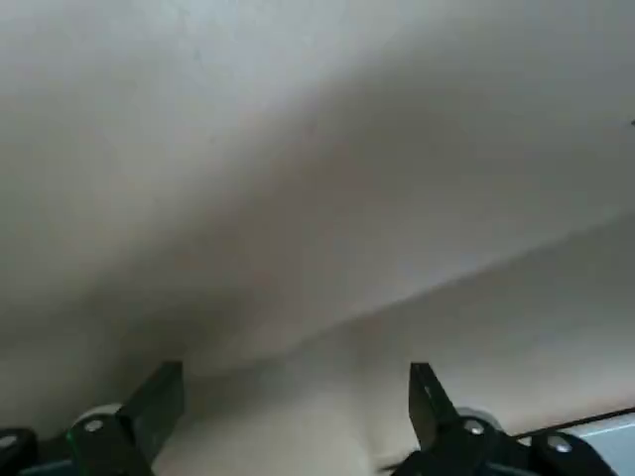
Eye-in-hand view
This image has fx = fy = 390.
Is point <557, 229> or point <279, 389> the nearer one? Point <557, 229>
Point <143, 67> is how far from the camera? 217 millimetres
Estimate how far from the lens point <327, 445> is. 324 millimetres
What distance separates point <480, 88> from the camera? 203 millimetres
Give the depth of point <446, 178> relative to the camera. 224 millimetres
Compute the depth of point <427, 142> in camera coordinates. 217 millimetres
